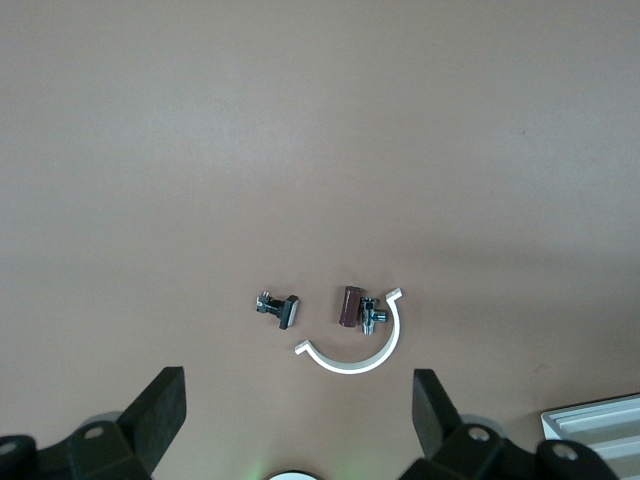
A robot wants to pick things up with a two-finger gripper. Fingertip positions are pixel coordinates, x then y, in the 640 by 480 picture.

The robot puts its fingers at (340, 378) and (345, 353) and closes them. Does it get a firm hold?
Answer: Yes

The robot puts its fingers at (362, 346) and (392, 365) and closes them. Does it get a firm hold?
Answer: Yes

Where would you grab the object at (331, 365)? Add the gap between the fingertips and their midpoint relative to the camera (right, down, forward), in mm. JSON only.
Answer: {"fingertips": [[370, 346], [380, 368]], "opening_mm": 44, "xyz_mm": [88, 189, 646]}

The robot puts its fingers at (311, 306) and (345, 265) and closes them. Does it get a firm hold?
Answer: No

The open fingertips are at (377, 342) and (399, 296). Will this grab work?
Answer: No

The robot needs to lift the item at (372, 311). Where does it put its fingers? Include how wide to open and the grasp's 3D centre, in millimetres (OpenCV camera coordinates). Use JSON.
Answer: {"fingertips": [[344, 329], [364, 282]], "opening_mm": 86, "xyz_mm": [51, 102, 633]}

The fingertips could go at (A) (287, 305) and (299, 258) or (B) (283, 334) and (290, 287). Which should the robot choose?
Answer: B

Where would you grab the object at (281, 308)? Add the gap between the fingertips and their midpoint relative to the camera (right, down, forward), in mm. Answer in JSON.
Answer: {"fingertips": [[254, 305], [300, 310]], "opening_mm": 78, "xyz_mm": [-75, 105, 639]}

